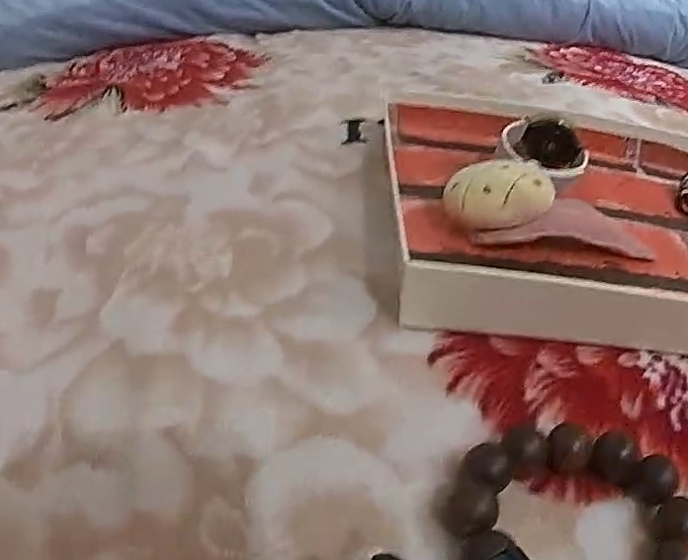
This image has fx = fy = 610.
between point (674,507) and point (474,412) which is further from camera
point (474,412)
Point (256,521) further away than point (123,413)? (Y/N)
N
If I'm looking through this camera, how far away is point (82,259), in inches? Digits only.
12.4
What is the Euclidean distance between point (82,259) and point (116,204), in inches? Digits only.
2.5
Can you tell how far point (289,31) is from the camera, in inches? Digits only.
29.9
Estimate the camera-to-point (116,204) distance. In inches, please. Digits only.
14.4
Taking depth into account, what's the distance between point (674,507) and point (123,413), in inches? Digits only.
8.5
